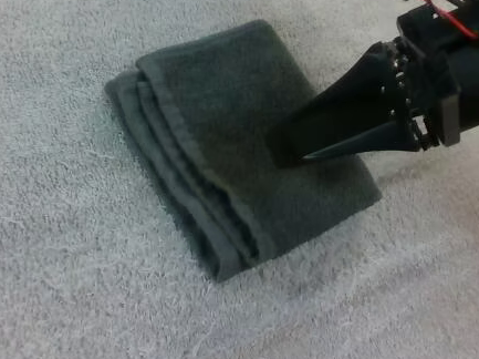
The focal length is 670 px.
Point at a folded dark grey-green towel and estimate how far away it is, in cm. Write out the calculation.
Pixel: (225, 132)
Endpoints: (184, 44), (300, 244)
Span in pixels = sqrt((300 - 184)^2 + (244 - 44)^2) = 231 px
True span: about 13.7 cm
Distance = focal length * true span / span in pixels = 670 * 13.7 / 231 = 39.7 cm
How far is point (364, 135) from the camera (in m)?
0.33
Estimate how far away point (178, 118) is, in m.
0.37
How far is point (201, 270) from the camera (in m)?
0.37
